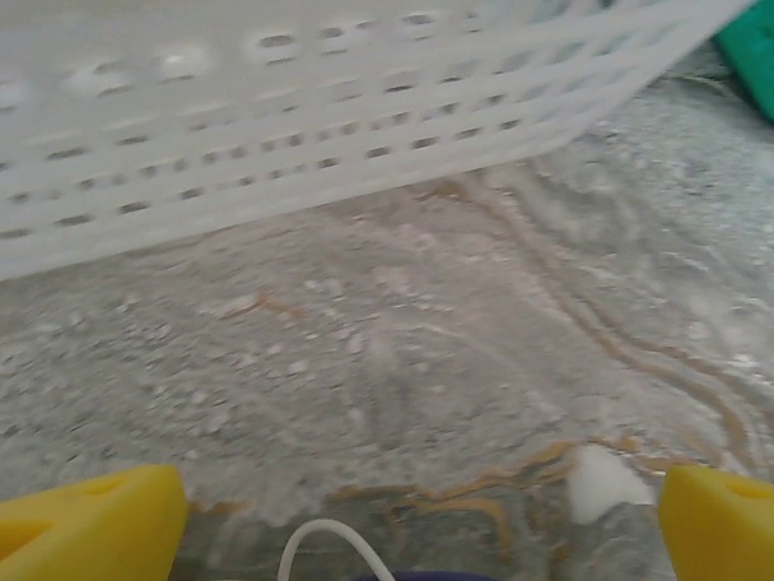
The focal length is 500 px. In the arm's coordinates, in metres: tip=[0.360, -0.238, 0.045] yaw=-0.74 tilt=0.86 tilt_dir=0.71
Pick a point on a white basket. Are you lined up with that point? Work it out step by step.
White basket: pixel (242, 145)
Where the gripper would land if lowered straight down: (405, 500)
Gap right in the picture ≈ -0.035 m
Gap up in the picture ≈ 0.056 m
Picture right, in the arm's axes = (cos(yaw), sin(yaw)) = (cos(-0.74), sin(-0.74)) = (0.738, -0.674)
Picture up, in the arm's axes = (-sin(yaw), cos(yaw)) = (0.674, 0.738)
Move = gap right * picture right + gap up * picture up = -0.035 * (0.738, -0.674) + 0.056 * (0.674, 0.738) = (0.012, 0.065) m
Goal = tip + move = (0.360, -0.238) + (0.012, 0.065) = (0.372, -0.173) m
Distance to move = sqrt(0.012^2 + 0.065^2) = 0.066 m
Lined up (within 0.02 m)? 0.066 >= 0.02, so no
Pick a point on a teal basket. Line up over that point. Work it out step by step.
Teal basket: pixel (768, 45)
Where the gripper would land if lowered straight down: (405, 500)
Gap right in the picture ≈ 0.114 m
Gap up in the picture ≈ 0.135 m
Picture right, in the arm's axes = (cos(yaw), sin(yaw)) = (cos(-0.74), sin(-0.74)) = (0.738, -0.674)
Picture up, in the arm's axes = (-sin(yaw), cos(yaw)) = (0.674, 0.738)
Move = gap right * picture right + gap up * picture up = 0.114 * (0.738, -0.674) + 0.135 * (0.674, 0.738) = (0.175, 0.023) m
Goal = tip + move = (0.360, -0.238) + (0.175, 0.023) = (0.535, -0.215) m
Distance to move = sqrt(0.175^2 + 0.023^2) = 0.177 m
Lined up to begin with (within 0.02 m)? 0.177 >= 0.02, so no
